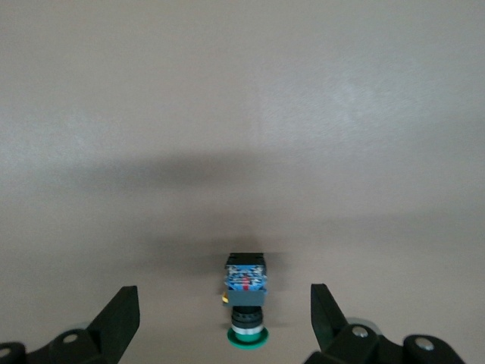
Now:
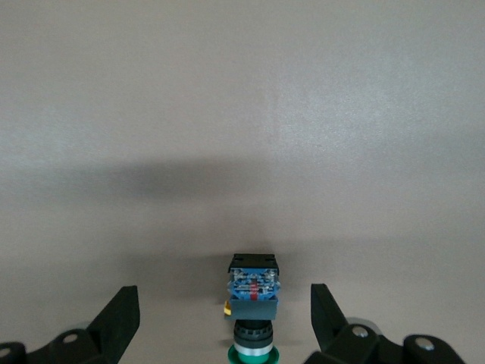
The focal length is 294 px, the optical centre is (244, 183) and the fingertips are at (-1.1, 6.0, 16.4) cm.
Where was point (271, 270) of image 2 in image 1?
[259, 266]
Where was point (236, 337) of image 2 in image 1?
[233, 320]
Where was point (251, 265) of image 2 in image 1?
[243, 262]
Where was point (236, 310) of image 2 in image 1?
[232, 299]
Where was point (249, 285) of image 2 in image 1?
[241, 278]
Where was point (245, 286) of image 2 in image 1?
[238, 279]
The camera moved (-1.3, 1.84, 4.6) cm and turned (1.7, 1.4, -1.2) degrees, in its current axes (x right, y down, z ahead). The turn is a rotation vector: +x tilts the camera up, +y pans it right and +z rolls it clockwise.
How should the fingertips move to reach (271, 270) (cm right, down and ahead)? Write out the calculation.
Same point in image 1: (259, 266)
Lens distortion: small
With the camera's turn undone = (259, 266) rotated by (-1.7, -1.4, 1.2) degrees = (250, 276)
Shift in x = 250 − 271 = -21 px
Pixels from centre = 250 − 244 = 6 px
Depth = (focal length × move right − pixels from centre × move ahead) / shift = (294 × (-1.3) − 6 × 4.6) / (-21) = (-382.2 − 27.6) / (-21) = -409.8 / (-21) = 19.5 cm
Right of the camera = (x − centre x) × depth / focal length = (271 − 244) × 19.5 / 294 = 1.8 cm
Down from the camera = (y − centre y) × depth / focal length = (270 − 183) × 19.5 / 294 = 5.8 cm
From the fingertips = (right, down, depth) − fingertips = (1.8, 5.8, 19.5) − (-1.1, 6.0, 16.4) = (2.9, -0.2, 3.1) cm
Is that point where the fingertips would close? no
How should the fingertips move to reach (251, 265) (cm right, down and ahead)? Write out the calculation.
Same point in image 1: (243, 262)
Lens distortion: small
With the camera's turn undone = (243, 262) rotated by (-1.7, -1.4, 1.2) degrees = (234, 271)
Shift in x = 234 − 251 = -17 px
Pixels from centre = 234 − 244 = -10 px
Depth = (focal length × move right − pixels from centre × move ahead) / shift = (294 × (-1.3) − (-10) × 4.6) / (-17) = (-382.2 − (-46)) / (-17) = -336.2 / (-17) = 19.8 cm
Right of the camera = (x − centre x) × depth / focal length = (251 − 244) × 19.8 / 294 = 0.5 cm
Down from the camera = (y − centre y) × depth / focal length = (265 − 183) × 19.8 / 294 = 5.5 cm
From the fingertips = (right, down, depth) − fingertips = (0.5, 5.5, 19.8) − (-1.1, 6.0, 16.4) = (1.6, -0.5, 3.4) cm
Is that point where the fingertips would close? no
